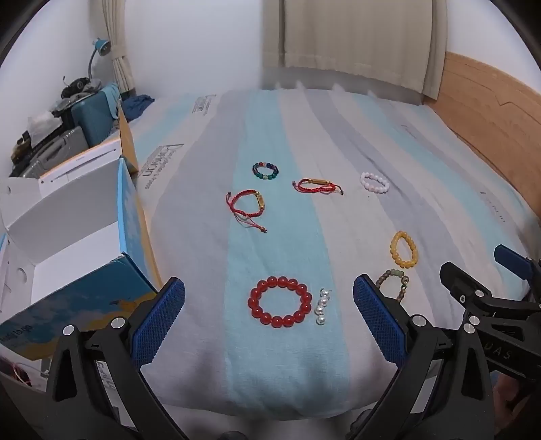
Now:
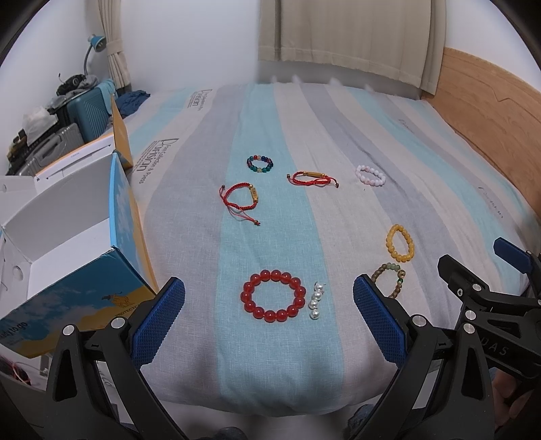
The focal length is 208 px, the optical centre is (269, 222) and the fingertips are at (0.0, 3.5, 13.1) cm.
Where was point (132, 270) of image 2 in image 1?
[141, 276]
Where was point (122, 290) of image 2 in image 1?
[130, 296]
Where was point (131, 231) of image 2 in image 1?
[139, 236]
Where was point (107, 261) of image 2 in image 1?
[116, 267]
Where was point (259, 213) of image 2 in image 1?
[265, 220]
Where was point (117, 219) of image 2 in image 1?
[126, 225]
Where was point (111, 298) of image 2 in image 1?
[119, 303]
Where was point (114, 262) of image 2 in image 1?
[124, 268]
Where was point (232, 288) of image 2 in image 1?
[240, 294]
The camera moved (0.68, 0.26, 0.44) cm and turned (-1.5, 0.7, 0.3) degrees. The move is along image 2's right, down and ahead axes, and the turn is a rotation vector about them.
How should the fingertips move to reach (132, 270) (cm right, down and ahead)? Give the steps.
Match in image 1: (141, 276)
Lens distortion: too large to triangulate
Depth ≈ 16.4 cm
Right of the camera ≈ -13.1 cm
Down from the camera ≈ 4.6 cm
Offset = (right, down, depth) - fingertips = (-13.1, 4.6, 16.4) - (0.0, 3.5, 13.1) = (-13.1, 1.1, 3.3) cm
Is that point where the fingertips would close? no
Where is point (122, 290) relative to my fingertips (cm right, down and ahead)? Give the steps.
Match in image 1: (130, 296)
Lens distortion: too large to triangulate
Depth ≈ 16.7 cm
Right of the camera ≈ -15.2 cm
Down from the camera ≈ 7.1 cm
Offset = (right, down, depth) - fingertips = (-15.2, 7.1, 16.7) - (0.0, 3.5, 13.1) = (-15.2, 3.6, 3.6) cm
Is that point where the fingertips would close? no
